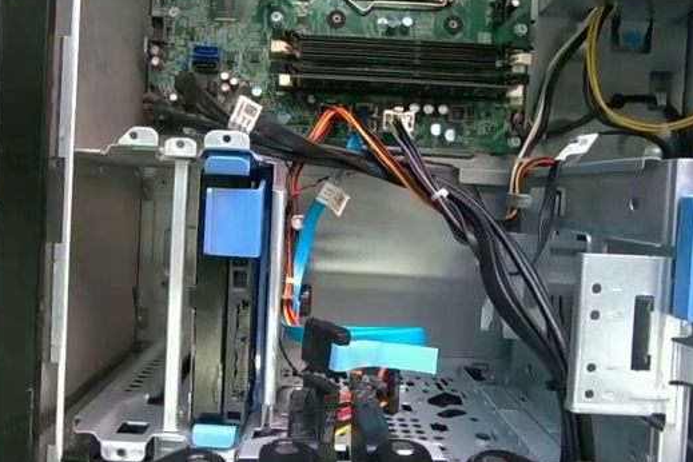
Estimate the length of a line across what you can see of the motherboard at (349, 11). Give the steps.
True span ≈ 24.4 cm
Edges: (152, 4), (530, 18)
Span in pixels = √((530 − 152)² + (18 − 4)²) = 378 px
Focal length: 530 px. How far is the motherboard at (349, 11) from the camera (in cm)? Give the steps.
Depth = focal length × true span / span in pixels = 530 × 24.4 / 378 = 34.2 cm
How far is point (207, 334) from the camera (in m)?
0.209
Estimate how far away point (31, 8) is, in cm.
18.5
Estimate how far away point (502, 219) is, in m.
0.319
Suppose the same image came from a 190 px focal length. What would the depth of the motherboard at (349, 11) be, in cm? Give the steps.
Depth = focal length × true span / span in pixels = 190 × 24.4 / 378 = 12.3 cm
